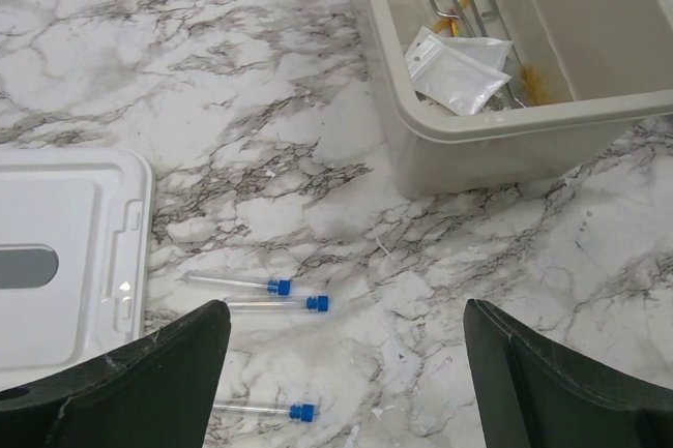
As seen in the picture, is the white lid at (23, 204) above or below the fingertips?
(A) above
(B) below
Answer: A
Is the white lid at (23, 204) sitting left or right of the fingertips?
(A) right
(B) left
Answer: B
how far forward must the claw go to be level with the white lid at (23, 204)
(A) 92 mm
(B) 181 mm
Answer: B
